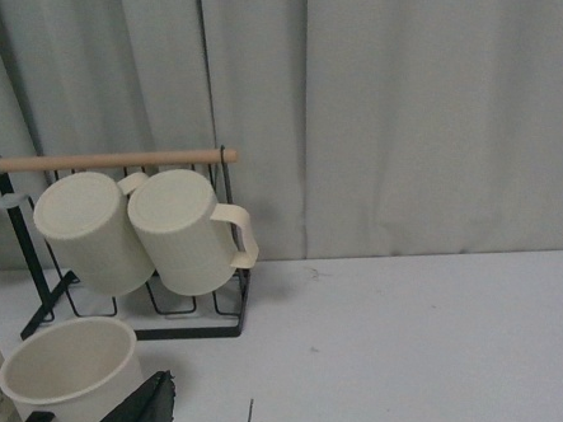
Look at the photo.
Along the tool's pointing axis, how far past the tip is the rack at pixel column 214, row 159 (cm)? Reply in plain English. Looks like 39.2 centimetres.
left shift needed to align gripper with the rack? Yes
